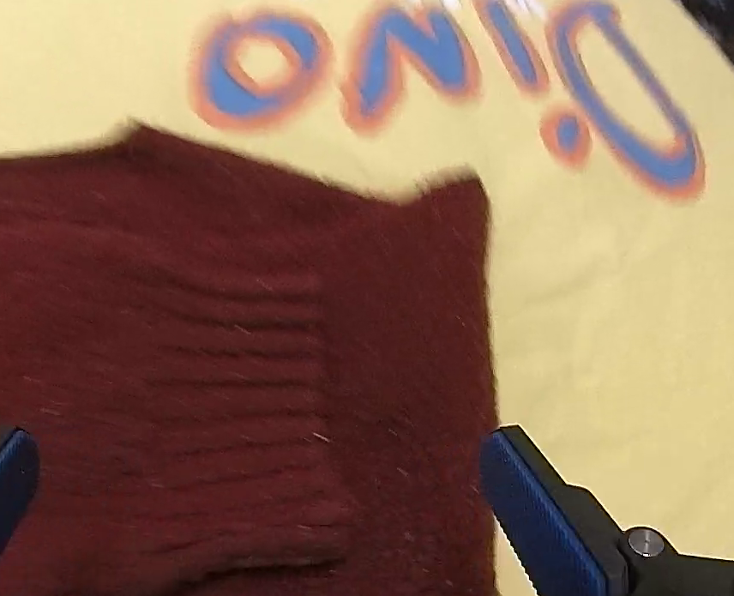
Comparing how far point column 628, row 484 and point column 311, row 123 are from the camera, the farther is point column 311, row 123.
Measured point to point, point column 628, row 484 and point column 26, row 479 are 8.8 in apart.
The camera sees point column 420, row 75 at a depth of 11.2 in.
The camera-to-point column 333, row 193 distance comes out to 8.9 in.
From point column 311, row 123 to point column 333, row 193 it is 2.3 in.
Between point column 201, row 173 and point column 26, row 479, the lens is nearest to point column 26, row 479.
